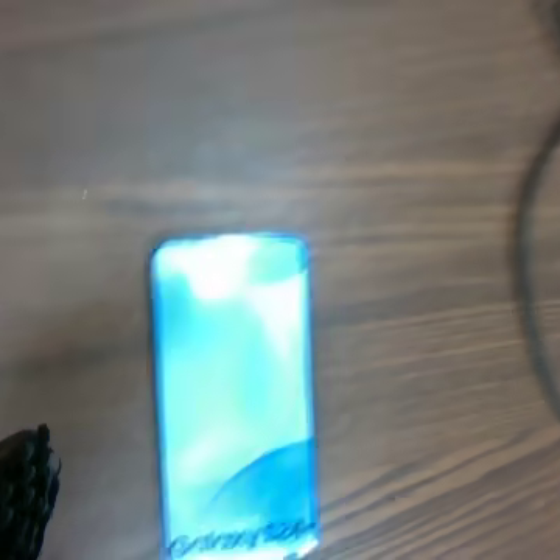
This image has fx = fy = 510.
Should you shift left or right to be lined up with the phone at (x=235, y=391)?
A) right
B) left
B)
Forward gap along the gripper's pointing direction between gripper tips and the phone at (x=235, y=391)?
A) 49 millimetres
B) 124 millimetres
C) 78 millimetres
B)
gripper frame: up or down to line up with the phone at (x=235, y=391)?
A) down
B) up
A)
